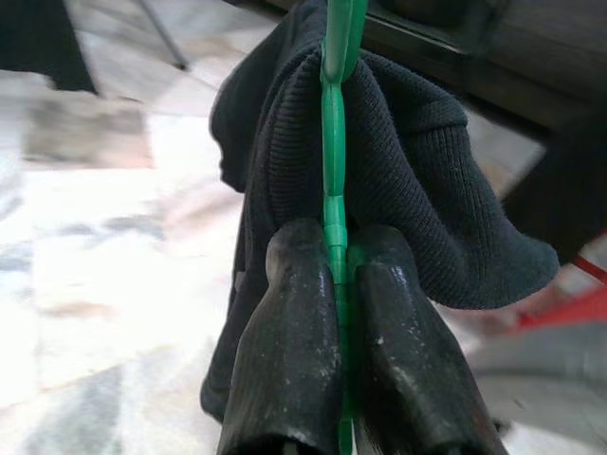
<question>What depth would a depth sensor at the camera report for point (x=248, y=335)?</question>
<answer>6.2 centimeters</answer>
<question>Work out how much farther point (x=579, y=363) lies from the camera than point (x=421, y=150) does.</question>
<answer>17.4 centimeters</answer>
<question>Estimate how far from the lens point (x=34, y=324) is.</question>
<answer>71.5 centimeters</answer>
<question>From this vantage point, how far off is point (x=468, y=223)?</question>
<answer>10.9 centimeters</answer>
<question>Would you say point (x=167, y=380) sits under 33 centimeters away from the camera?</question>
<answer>nope</answer>
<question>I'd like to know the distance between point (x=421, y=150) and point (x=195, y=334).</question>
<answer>72.7 centimeters</answer>
